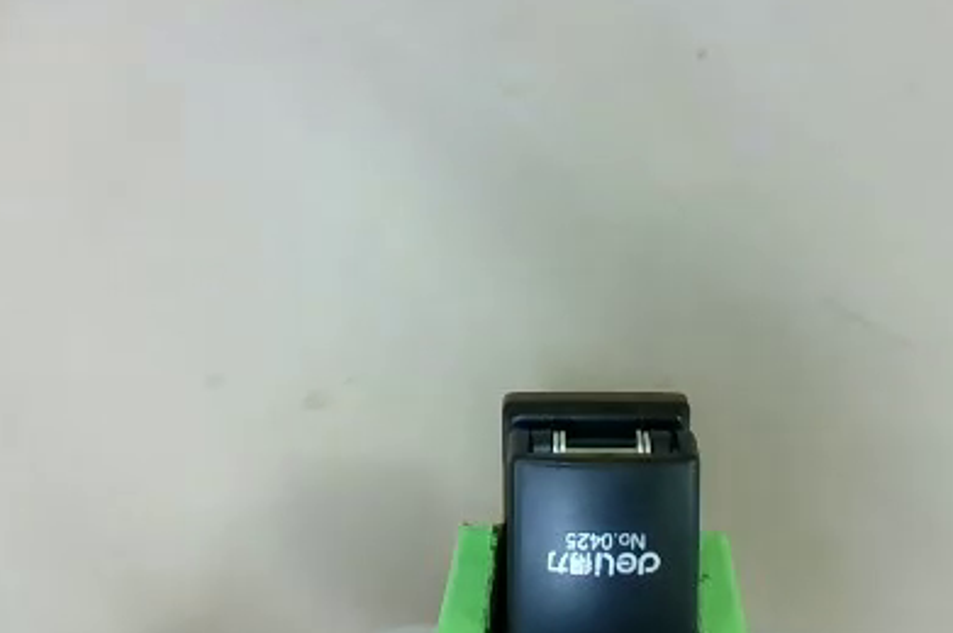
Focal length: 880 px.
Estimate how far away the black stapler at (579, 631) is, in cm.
12.2
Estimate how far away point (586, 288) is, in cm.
21.6
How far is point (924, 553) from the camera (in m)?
0.228
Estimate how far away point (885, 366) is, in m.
0.219
